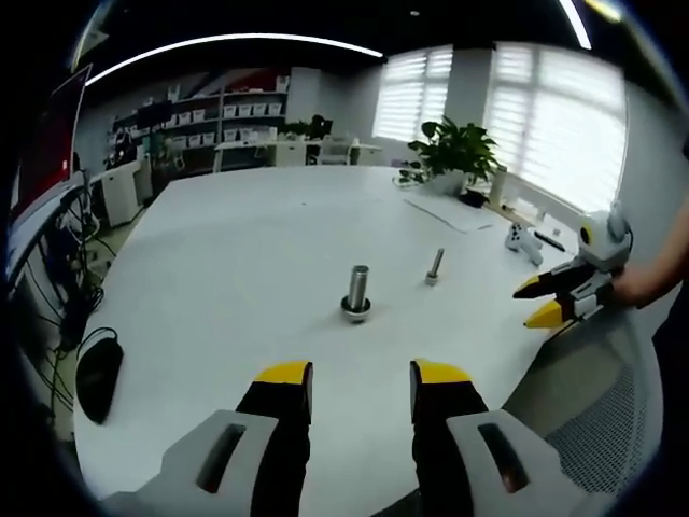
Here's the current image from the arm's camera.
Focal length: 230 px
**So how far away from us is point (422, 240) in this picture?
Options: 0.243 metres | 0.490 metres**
0.490 metres

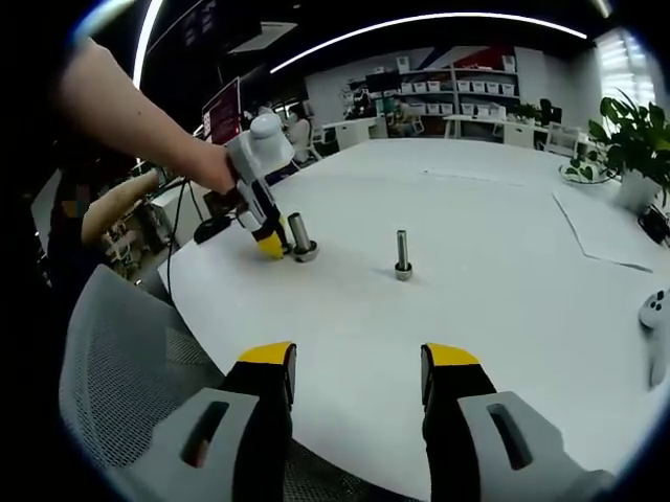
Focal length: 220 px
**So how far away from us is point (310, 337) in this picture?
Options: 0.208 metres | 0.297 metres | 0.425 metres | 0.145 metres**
0.208 metres

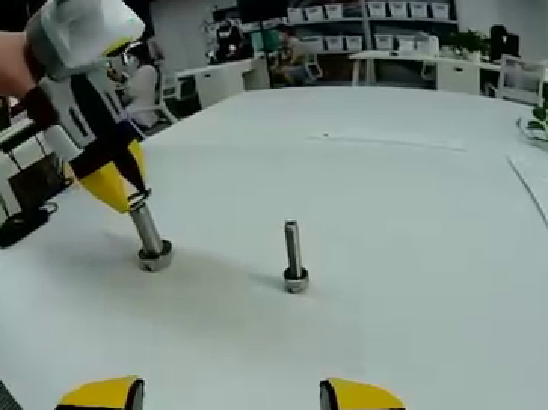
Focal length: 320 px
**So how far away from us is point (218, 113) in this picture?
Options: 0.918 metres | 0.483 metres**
0.918 metres

